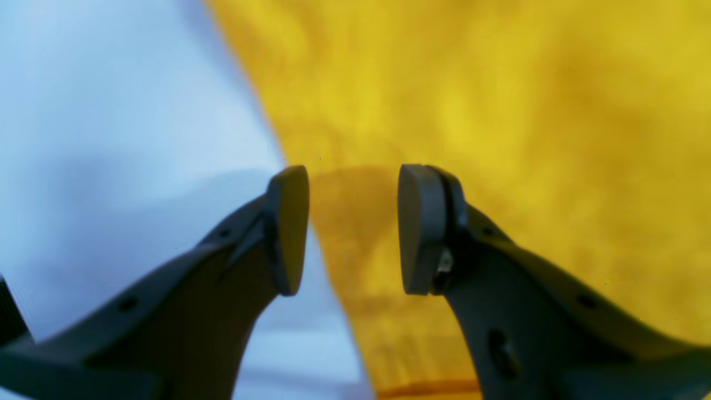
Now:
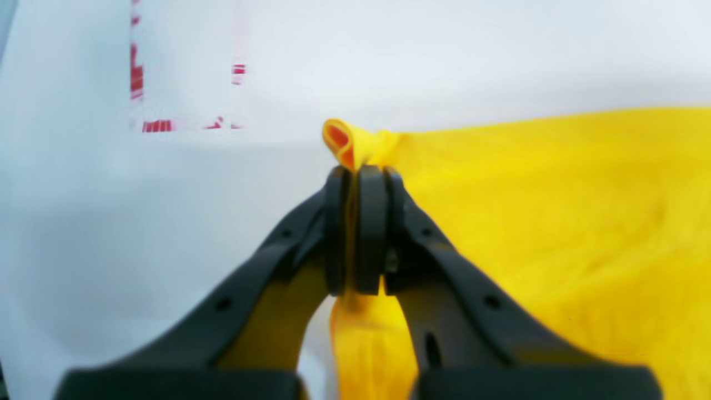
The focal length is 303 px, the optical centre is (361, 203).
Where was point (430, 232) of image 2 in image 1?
on the gripper
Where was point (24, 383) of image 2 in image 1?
[31, 246]
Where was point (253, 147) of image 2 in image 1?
out of view
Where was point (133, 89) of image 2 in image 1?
out of view
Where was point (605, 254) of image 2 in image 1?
out of view
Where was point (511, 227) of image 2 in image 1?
out of view
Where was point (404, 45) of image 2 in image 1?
out of view
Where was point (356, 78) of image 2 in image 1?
out of view
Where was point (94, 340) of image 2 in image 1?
[53, 189]
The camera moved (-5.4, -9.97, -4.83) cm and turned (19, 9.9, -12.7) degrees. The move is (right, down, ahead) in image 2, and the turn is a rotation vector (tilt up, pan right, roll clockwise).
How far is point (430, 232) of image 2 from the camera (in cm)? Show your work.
In image 1: it moves with the camera, so can't triangulate
Estimated depth ~ 8.7 cm
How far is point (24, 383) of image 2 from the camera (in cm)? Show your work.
In image 1: (31, 246)
Lens distortion: too large to triangulate
Estimated depth ~ 22.5 cm
